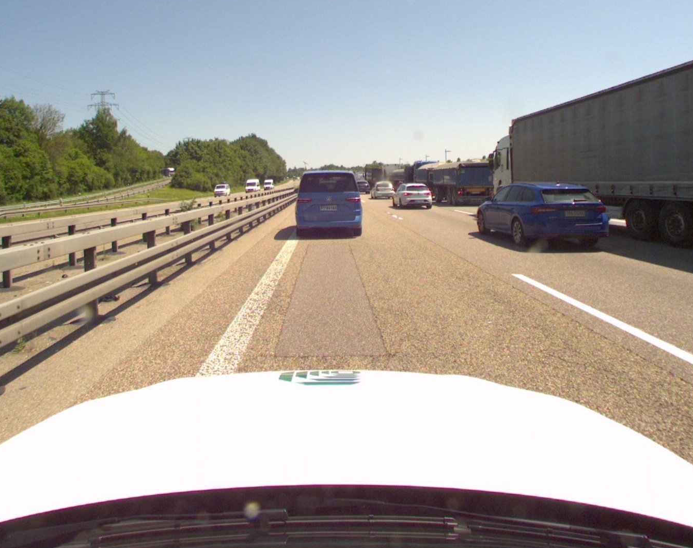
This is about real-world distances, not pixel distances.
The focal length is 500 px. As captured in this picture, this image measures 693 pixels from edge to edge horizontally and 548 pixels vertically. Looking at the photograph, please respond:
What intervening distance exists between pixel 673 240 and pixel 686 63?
150 inches

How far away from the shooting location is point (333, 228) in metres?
14.4

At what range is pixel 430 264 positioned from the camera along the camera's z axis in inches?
370

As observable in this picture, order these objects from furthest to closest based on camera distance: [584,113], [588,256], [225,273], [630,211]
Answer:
1. [584,113]
2. [630,211]
3. [588,256]
4. [225,273]

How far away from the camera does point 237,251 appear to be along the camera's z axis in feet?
37.1

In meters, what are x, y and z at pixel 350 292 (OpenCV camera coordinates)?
(0.02, 0.22, 7.02)

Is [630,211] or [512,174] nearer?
[630,211]

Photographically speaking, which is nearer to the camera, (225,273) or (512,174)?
(225,273)

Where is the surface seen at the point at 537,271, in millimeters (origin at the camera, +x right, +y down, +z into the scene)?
(3065, -84, 8533)

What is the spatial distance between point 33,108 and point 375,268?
257 feet

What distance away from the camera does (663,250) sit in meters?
11.0

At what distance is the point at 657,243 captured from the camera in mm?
12313

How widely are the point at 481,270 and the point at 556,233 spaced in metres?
2.89

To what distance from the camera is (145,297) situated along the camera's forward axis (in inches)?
267

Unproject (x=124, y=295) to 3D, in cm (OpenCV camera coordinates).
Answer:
(-313, 28, 696)

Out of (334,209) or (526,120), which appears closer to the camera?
(334,209)

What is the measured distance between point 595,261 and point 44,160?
7369 centimetres

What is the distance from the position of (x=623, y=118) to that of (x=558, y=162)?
369cm

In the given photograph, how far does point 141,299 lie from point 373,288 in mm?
3188

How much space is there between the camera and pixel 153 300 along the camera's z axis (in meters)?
6.65

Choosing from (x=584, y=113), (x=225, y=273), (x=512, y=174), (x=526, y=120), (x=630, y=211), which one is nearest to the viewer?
(x=225, y=273)

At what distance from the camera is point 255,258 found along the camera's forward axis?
10.2m

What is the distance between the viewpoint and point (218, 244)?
12.6m
